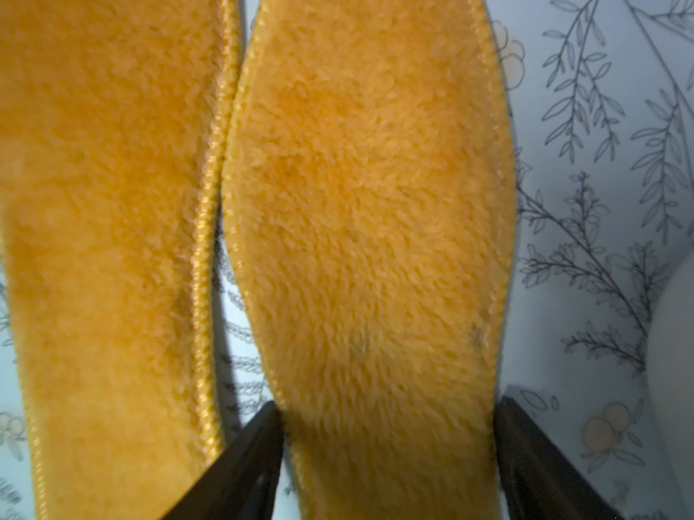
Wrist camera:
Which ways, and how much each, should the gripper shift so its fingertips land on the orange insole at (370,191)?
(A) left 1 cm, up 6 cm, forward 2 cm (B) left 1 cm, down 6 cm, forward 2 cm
(A)
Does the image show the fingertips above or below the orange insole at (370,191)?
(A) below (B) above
(A)
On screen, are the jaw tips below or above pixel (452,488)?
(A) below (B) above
(B)
